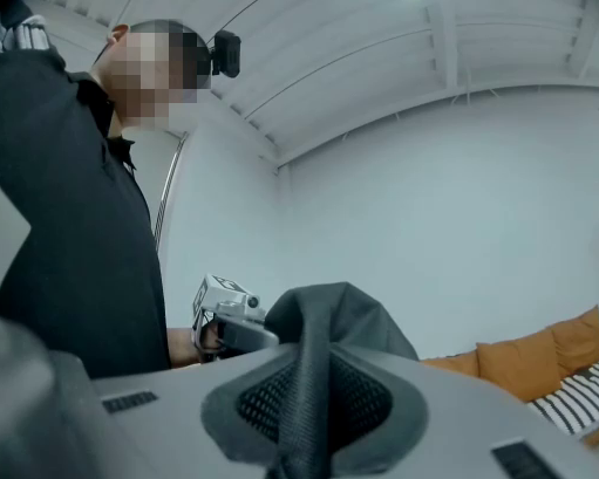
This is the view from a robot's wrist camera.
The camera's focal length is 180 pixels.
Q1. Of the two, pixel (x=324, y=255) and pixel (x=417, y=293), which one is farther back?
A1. Looks like pixel (x=324, y=255).

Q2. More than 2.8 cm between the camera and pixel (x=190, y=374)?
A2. Yes.

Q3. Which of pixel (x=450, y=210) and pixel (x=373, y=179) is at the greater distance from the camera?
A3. Farther: pixel (x=373, y=179)

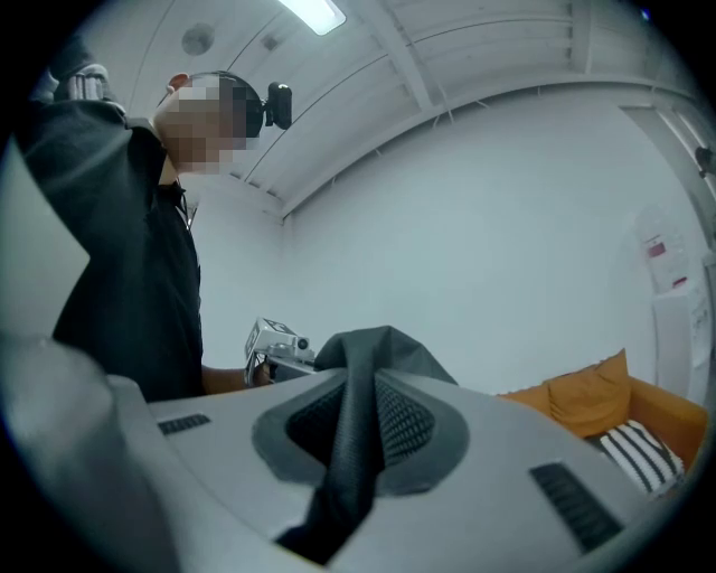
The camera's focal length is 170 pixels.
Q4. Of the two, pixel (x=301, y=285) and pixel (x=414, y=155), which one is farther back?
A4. Looks like pixel (x=301, y=285).

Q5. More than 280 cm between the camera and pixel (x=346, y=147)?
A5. No.

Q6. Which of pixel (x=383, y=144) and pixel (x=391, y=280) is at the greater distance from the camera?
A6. Farther: pixel (x=383, y=144)

